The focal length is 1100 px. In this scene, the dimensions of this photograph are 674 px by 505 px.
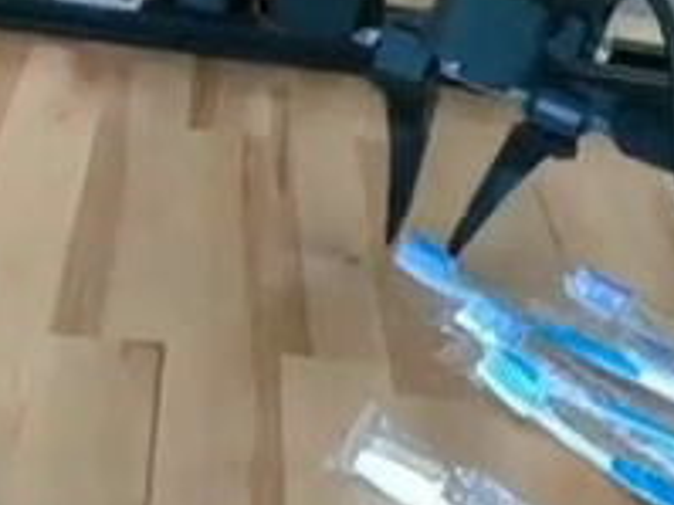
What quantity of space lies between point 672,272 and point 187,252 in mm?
234

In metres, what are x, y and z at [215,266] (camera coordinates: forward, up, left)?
(0.472, -0.007, 0.051)

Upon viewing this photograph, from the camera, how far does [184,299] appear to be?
44.8 cm

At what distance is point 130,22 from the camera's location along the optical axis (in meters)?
0.646

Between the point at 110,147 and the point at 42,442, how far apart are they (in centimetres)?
21.2

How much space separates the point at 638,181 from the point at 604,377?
203 mm

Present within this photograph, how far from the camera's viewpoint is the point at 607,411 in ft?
1.381

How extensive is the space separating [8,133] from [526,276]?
255 millimetres

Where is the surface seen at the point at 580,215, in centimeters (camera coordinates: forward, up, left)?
(56.7, 1.8, -12.5)

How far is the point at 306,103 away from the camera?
0.627 metres

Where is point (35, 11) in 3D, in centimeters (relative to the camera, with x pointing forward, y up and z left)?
(64.1, 13.2, 16.8)

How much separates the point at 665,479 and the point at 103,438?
201mm

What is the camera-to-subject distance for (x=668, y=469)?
39.7 cm

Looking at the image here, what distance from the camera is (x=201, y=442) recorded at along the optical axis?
14.85 inches

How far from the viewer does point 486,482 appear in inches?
14.82

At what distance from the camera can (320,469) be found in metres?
0.374

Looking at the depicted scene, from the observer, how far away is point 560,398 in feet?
1.396
